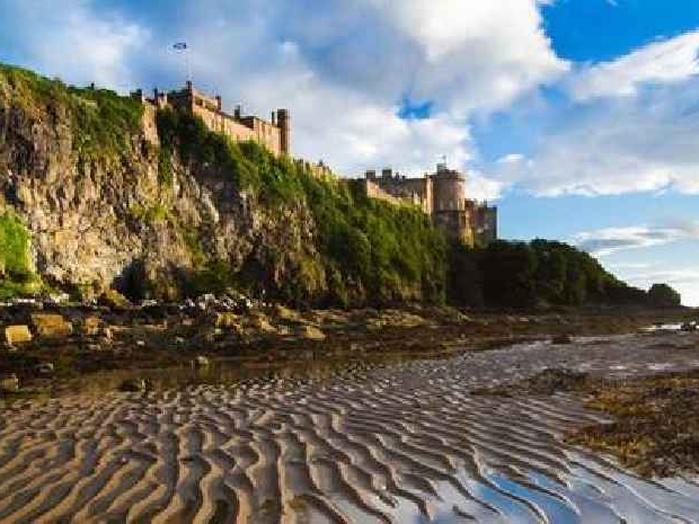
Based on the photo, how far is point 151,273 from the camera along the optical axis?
157 ft

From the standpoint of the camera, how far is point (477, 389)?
13.2 m

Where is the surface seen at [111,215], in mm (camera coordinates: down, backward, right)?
(-3183, -48357, -16418)

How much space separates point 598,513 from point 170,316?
31.5 metres

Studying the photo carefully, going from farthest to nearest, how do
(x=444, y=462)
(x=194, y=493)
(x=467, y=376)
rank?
(x=467, y=376) > (x=444, y=462) > (x=194, y=493)

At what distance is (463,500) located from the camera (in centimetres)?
573

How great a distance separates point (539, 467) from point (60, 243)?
138 ft

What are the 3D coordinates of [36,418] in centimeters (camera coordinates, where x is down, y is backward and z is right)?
(236, -1058, -470)

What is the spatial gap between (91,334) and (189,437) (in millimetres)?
19929

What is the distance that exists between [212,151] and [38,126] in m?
17.0

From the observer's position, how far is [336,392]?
13352mm

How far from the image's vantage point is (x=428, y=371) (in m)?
17.6

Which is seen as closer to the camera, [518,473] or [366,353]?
[518,473]

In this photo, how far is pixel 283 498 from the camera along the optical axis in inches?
228

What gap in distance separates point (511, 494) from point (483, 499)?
12.0 inches

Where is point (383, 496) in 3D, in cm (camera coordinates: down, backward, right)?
(198, -587, 29)

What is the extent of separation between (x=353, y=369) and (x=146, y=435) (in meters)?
10.3

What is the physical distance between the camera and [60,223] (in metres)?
44.5

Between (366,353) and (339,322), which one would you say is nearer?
(366,353)

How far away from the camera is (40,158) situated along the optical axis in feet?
143

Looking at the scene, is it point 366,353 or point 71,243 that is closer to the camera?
point 366,353

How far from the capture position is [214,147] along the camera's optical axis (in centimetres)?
5929

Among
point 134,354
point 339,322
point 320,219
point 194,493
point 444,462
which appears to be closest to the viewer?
point 194,493
